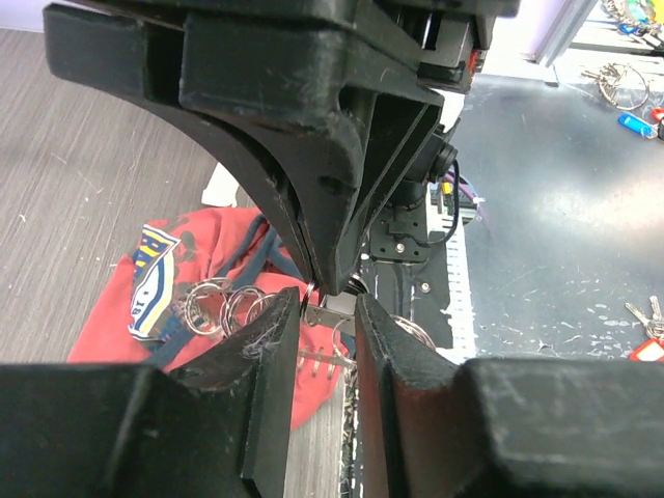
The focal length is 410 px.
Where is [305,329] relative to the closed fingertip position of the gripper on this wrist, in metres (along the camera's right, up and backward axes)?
(-0.023, -0.057, -0.230)

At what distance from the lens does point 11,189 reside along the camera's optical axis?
49.1 cm

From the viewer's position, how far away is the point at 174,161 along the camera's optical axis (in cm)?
52.5

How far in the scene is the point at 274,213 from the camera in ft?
0.382

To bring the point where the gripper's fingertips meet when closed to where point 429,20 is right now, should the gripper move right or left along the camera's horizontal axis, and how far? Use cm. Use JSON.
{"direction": "right", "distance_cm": 2.3}

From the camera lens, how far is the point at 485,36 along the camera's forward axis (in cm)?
9.8

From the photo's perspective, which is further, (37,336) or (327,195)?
(37,336)

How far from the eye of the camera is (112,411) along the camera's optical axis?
3.2 centimetres

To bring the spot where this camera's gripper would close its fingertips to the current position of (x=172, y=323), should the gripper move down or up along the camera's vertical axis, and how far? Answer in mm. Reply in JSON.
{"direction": "down", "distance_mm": 51}

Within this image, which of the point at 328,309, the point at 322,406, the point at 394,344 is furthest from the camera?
the point at 322,406

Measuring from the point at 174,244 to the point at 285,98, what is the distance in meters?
0.399

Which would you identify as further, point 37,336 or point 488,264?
point 488,264

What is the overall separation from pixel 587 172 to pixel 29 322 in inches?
27.97

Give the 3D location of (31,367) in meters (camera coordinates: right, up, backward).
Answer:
(-0.026, -0.010, -0.034)

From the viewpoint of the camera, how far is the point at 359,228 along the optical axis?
143mm

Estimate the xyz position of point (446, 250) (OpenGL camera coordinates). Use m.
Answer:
(0.137, 0.000, -0.488)

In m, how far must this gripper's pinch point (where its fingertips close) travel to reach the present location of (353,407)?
0.290

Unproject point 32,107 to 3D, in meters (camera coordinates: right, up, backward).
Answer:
(-0.413, 0.197, -0.553)

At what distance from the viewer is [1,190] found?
489 millimetres

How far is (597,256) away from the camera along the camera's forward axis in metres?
0.498

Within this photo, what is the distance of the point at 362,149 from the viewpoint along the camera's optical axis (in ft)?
0.261

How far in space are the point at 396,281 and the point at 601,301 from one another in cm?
24.2

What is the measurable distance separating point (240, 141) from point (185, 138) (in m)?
0.511

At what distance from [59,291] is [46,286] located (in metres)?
0.017

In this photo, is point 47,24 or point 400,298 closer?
point 47,24

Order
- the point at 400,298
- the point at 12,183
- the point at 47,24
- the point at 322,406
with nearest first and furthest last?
the point at 47,24 < the point at 322,406 < the point at 400,298 < the point at 12,183

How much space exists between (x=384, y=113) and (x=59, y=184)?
521mm
